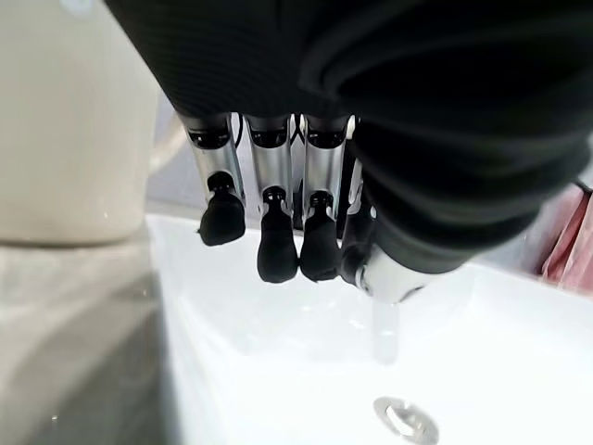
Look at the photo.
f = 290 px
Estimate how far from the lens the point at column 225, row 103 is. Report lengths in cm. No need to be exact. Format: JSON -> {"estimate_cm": 7}
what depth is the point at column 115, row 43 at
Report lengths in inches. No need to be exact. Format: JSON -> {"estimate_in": 7}
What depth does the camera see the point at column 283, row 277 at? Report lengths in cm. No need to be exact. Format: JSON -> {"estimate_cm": 13}
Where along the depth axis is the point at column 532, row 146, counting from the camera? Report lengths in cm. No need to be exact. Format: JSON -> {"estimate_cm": 5}
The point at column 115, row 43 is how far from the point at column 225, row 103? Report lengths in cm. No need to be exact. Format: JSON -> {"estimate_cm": 18}
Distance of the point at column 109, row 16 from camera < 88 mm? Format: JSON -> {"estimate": false}
